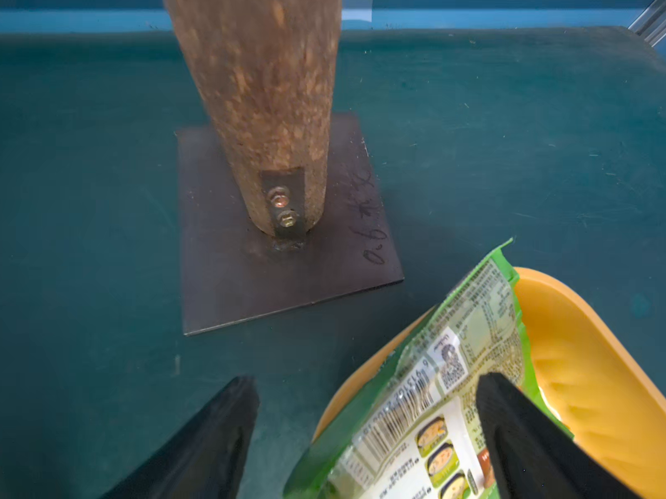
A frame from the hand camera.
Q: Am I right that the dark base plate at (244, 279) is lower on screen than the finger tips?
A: No.
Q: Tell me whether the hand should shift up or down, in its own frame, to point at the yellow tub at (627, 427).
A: Down.
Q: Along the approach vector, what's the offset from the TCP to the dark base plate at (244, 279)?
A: About 9.1 centimetres.
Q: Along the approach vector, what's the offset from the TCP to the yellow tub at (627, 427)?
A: About 3.1 centimetres.
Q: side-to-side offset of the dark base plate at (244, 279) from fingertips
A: Left: 8.0 centimetres.
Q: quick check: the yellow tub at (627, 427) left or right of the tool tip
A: Right.
